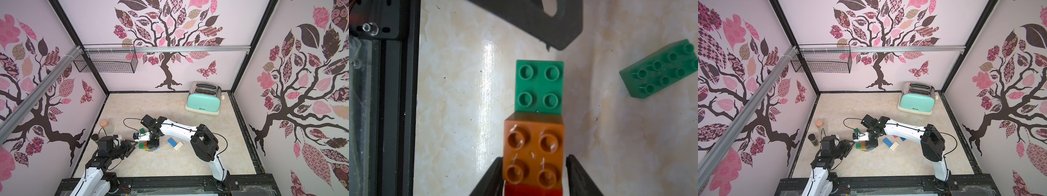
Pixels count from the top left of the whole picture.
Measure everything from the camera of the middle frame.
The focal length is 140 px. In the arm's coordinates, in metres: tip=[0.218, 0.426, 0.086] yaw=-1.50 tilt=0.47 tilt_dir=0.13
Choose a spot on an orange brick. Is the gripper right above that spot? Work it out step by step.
Orange brick: at (533, 138)
Spot straight below the gripper: (536, 165)
Error right in the picture: about 0.000 m
Error up in the picture: about 0.025 m
Picture right, in the arm's axes = (cos(yaw), sin(yaw)) = (cos(-1.50), sin(-1.50)) = (0.071, -0.997)
Picture up, in the arm's axes = (-sin(yaw), cos(yaw)) = (0.997, 0.071)
Move = error right * picture right + error up * picture up = 0.000 * (0.071, -0.997) + 0.025 * (0.997, 0.071) = (0.025, 0.002) m
Goal = tip + move = (0.218, 0.426) + (0.025, 0.002) = (0.243, 0.428) m
Distance to move = sqrt(0.025^2 + 0.002^2) = 0.025 m
Lined up (within 0.02 m)? 0.025 >= 0.02, so no
